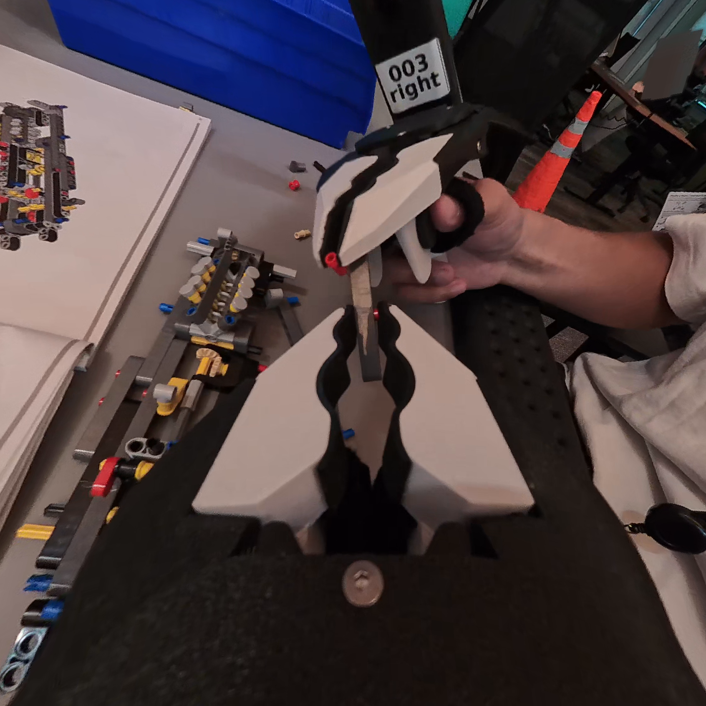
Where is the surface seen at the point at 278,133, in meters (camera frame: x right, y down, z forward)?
(-0.078, -0.238, 0.366)

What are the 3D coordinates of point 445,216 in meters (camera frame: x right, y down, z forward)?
(0.046, -0.068, 0.163)

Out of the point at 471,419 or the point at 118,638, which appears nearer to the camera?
the point at 118,638

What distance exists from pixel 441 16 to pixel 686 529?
341 millimetres

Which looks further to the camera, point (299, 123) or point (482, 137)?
point (299, 123)

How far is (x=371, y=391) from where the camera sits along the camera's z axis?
0.231m

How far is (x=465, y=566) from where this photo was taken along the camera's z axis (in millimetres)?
51

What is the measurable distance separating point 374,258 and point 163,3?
308 mm

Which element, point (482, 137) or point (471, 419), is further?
point (482, 137)

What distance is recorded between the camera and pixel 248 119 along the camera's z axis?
359 millimetres

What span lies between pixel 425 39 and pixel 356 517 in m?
0.265

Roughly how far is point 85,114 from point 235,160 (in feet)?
0.364

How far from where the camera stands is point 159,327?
0.205m

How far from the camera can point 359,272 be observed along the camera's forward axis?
0.139 m

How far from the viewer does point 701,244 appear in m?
0.273

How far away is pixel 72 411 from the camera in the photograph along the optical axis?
0.169m

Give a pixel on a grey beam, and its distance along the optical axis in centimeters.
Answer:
(364, 330), 13.9 centimeters

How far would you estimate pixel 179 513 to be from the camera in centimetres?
6.5
